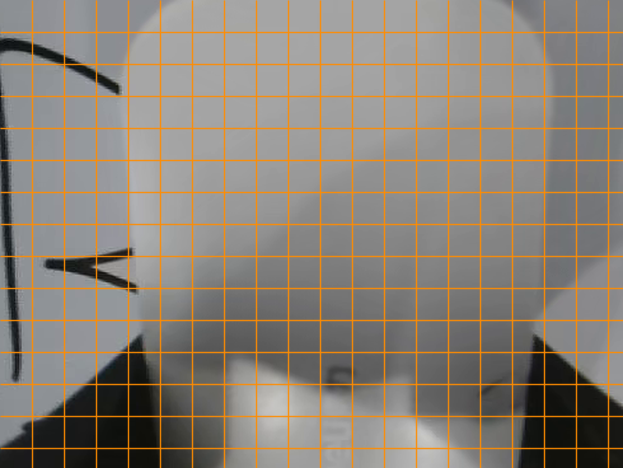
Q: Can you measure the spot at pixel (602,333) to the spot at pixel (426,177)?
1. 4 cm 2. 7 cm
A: 2.
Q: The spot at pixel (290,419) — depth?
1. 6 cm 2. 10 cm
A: 2.
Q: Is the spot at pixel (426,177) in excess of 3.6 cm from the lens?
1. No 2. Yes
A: 2.
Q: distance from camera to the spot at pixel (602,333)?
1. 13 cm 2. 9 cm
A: 1.
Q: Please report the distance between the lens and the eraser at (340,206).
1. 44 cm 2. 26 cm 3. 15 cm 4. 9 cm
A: 4.
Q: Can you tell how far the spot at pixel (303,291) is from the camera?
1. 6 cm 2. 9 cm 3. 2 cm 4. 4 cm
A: 2.
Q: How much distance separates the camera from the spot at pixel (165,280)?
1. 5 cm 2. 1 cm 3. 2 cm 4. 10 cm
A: 4.
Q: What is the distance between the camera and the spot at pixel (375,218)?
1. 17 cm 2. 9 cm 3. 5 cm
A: 2.
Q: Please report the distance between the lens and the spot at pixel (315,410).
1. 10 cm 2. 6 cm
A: 1.
